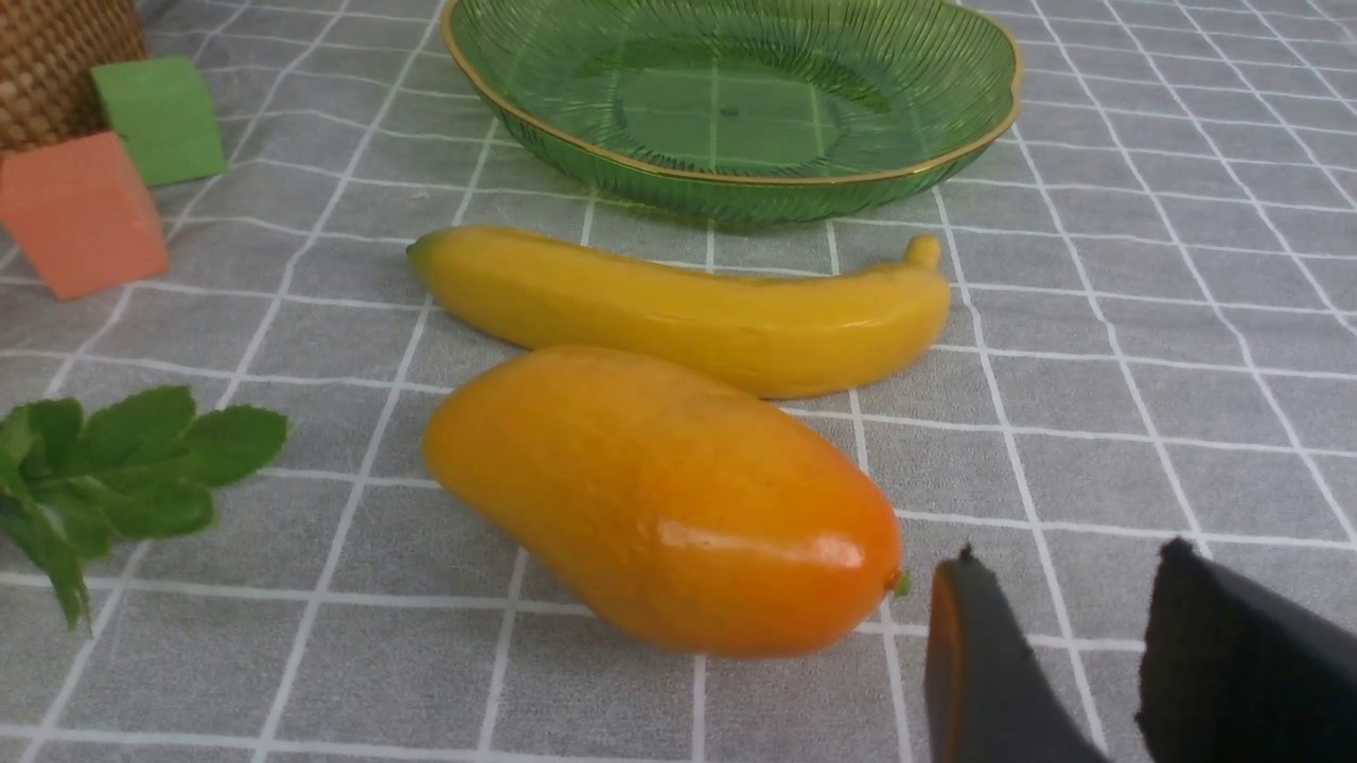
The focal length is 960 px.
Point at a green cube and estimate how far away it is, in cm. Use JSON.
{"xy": [153, 91], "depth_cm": 34.9}
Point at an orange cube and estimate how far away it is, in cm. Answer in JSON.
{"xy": [77, 208], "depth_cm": 29.7}
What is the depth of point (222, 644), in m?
0.230
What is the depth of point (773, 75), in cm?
47.1
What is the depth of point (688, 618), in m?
0.201
